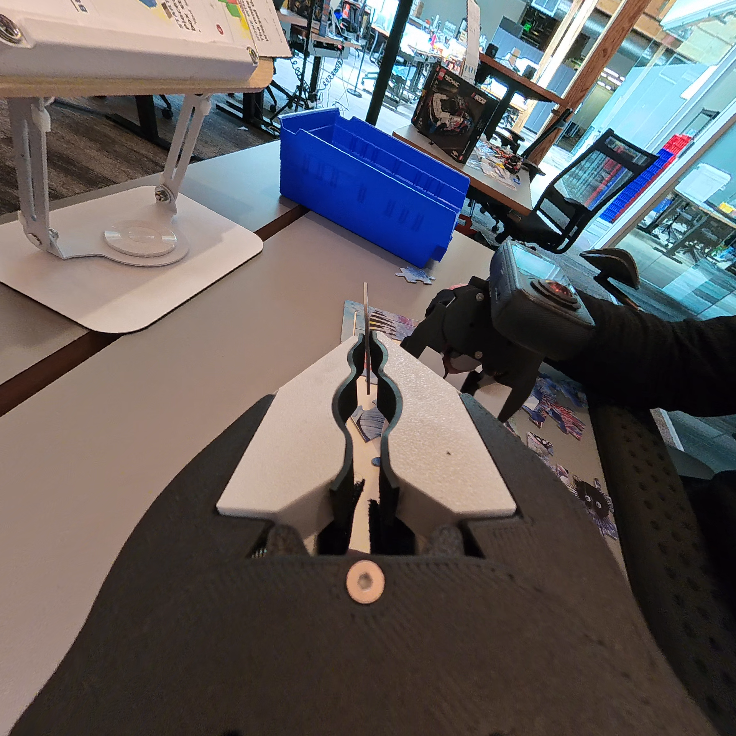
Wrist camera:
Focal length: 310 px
**What distance is the spot at pixel column 480, row 229 from the camera at? Tell me briefly.**
Roughly 2866 millimetres.

**What distance is the spot at pixel column 649, row 588 from the camera at? Tell me briefly.**
Roughly 271 millimetres.

**What distance is the spot at pixel column 239, row 167 from the camera at? Tell me briefly.**
Roughly 513 millimetres.

**What distance is the spot at pixel column 466, row 247 from the camera at? Tell me briefly.**
Roughly 641 millimetres.

**What distance is the spot at pixel column 33, row 540 from the camera at? Tell me briefly.**
Roughly 168 millimetres.

